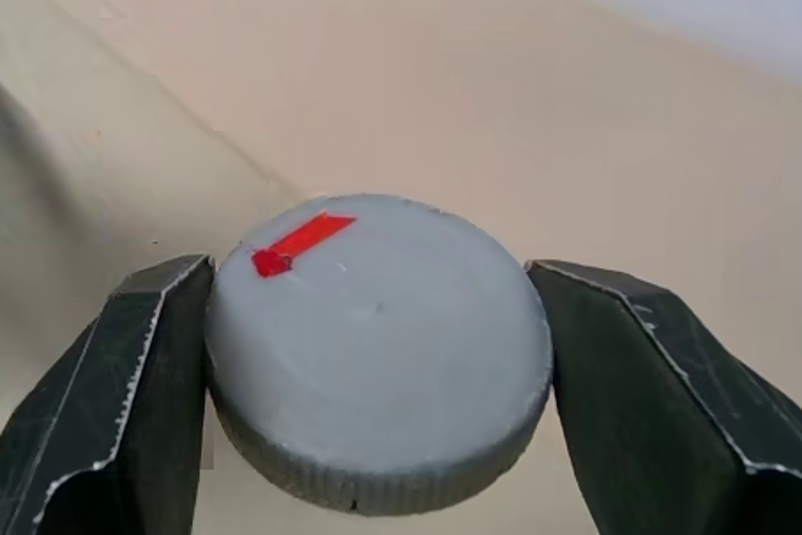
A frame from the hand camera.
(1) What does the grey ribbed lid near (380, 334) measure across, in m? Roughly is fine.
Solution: 0.04 m
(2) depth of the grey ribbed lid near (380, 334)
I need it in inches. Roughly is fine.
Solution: About 3 in from the camera.
